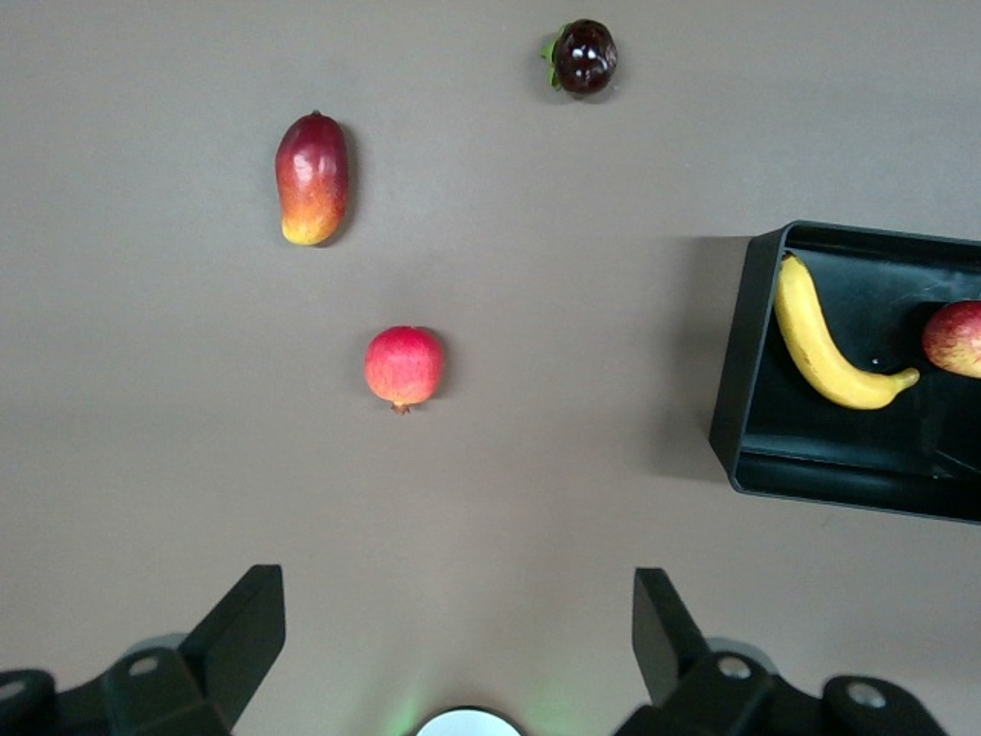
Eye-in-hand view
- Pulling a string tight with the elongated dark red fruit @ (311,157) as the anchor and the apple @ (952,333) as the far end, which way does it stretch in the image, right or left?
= right
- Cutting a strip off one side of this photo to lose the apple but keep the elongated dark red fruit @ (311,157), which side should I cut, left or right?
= right
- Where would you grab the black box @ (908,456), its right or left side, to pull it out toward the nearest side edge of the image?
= right
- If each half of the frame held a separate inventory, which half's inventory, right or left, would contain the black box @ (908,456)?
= right
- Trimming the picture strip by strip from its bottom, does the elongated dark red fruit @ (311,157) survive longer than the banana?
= yes
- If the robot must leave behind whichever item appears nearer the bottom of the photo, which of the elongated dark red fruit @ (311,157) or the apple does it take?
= the elongated dark red fruit
